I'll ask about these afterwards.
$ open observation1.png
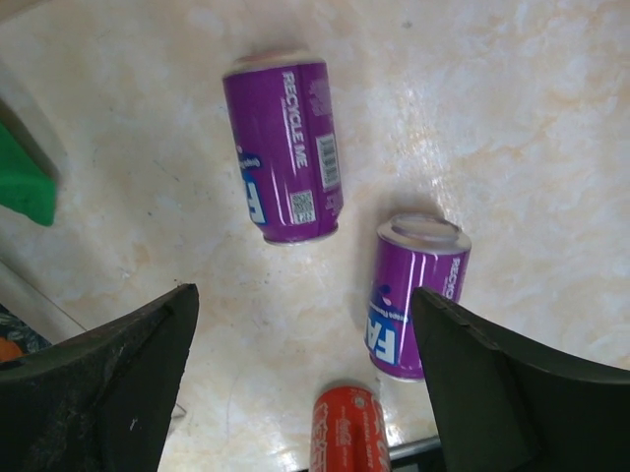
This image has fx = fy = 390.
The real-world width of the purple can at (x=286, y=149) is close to 0.061 m.
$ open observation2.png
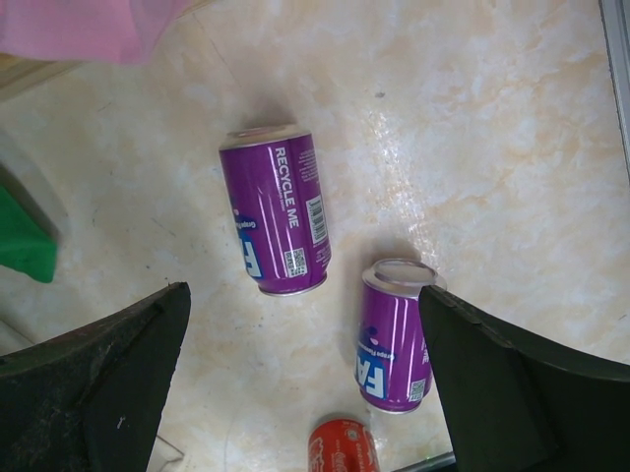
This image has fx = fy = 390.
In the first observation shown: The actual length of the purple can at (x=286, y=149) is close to 0.113 m.
